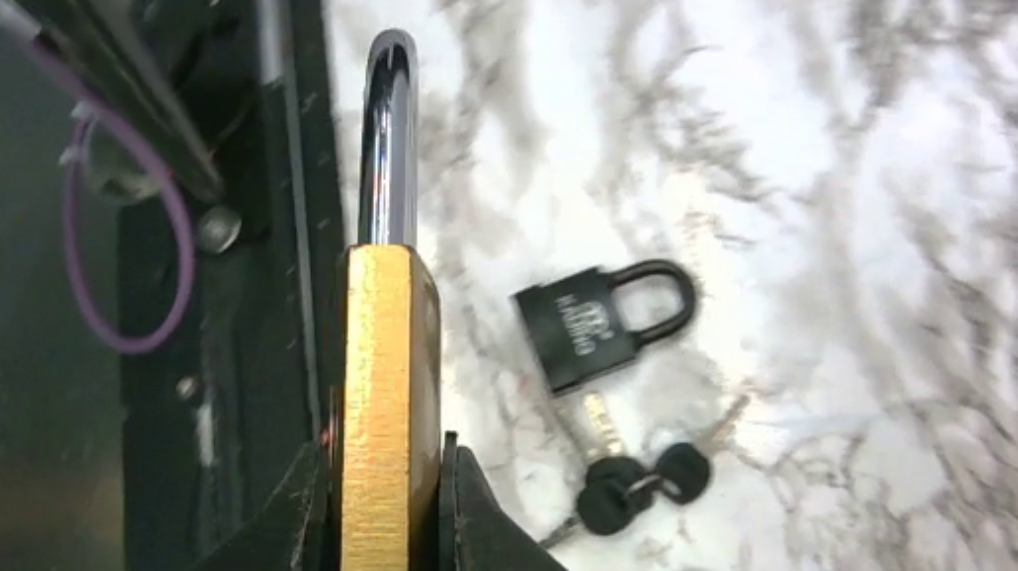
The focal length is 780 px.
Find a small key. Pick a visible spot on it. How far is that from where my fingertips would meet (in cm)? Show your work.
Where the fingertips would meet: at (394, 460), depth ≈ 14.9 cm
Small key: at (682, 467), depth ≈ 37.5 cm
Ahead = object depth - fingertip depth = 37.5 - 14.9 = 22.6 cm
Right of the fingertips ≈ 13.0 cm
Down from the fingertips ≈ 3.3 cm
Total distance = √(ahead² + right² + down²) = √(22.6² + 13.0² + 3.3²) = 26.3 cm
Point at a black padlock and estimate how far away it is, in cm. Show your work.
Position in the image: (582, 342)
Edges: (534, 345), (693, 282)
Apparent size = √((693 - 534)² + (345 - 282)²) = 171 px
Physical size ≈ 8.6 cm
Distance from the camera = focal length × physical size / apparent size = 780 × 8.6 / 171 = 39.2 cm
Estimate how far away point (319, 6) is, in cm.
51.4
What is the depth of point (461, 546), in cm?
9.2
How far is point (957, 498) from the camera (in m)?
0.344
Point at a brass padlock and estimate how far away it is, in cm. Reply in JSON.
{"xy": [388, 433], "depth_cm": 10.2}
